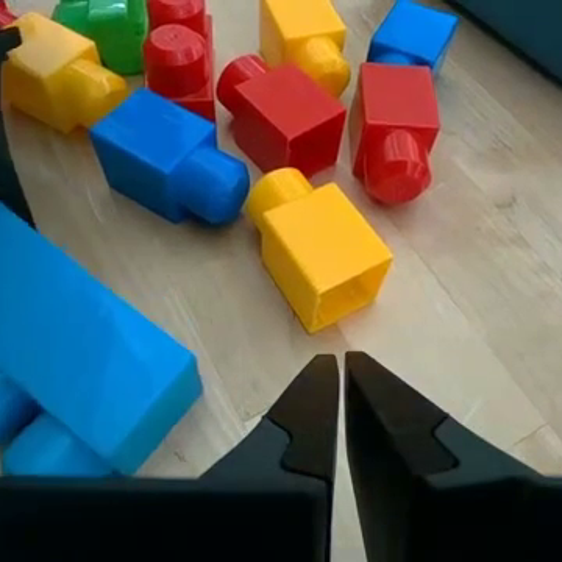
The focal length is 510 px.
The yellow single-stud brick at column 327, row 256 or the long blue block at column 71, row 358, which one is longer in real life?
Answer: long blue block
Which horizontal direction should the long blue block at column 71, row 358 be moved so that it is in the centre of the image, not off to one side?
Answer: right
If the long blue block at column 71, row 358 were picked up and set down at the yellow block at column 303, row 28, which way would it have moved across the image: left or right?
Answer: right
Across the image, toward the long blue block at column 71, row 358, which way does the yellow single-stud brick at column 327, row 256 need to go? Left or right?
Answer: left
